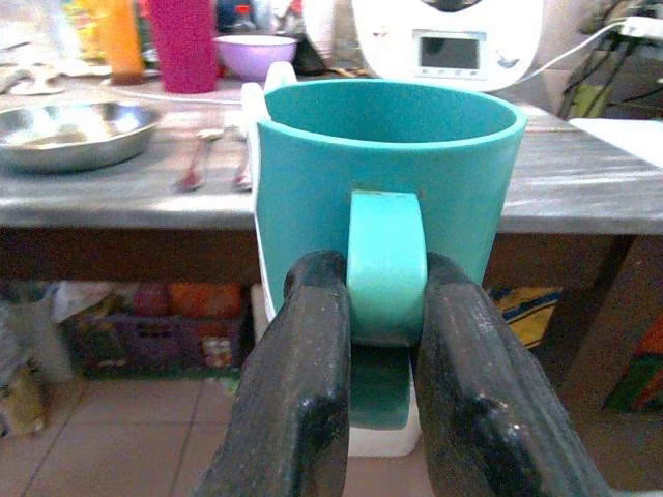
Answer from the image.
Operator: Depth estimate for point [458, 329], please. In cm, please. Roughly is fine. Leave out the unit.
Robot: 6
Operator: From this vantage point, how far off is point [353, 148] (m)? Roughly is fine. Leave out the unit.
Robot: 0.09
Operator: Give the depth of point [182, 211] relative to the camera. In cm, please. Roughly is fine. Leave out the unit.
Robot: 31
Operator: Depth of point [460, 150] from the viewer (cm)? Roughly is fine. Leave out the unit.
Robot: 9
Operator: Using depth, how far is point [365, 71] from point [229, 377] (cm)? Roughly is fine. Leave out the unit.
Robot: 80
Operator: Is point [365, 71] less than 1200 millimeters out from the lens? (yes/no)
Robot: yes
